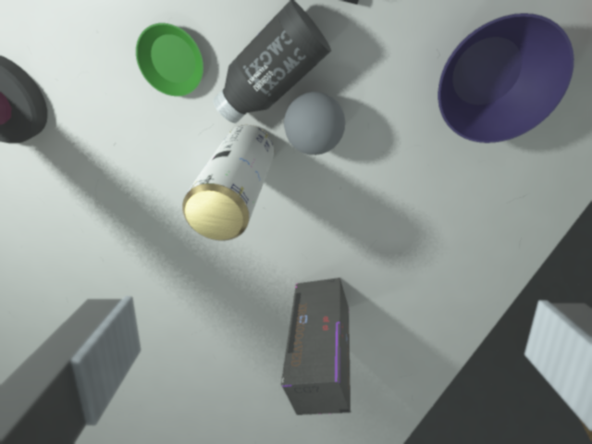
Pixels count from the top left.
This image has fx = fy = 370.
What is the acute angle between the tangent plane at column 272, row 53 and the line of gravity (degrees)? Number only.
73
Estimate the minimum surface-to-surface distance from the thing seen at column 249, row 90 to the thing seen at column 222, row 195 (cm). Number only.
1.0
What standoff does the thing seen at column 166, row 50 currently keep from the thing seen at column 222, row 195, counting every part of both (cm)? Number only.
5.1
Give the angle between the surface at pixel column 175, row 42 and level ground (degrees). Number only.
1
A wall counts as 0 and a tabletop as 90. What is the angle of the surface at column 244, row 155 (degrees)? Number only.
0
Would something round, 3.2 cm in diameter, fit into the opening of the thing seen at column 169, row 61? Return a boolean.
true
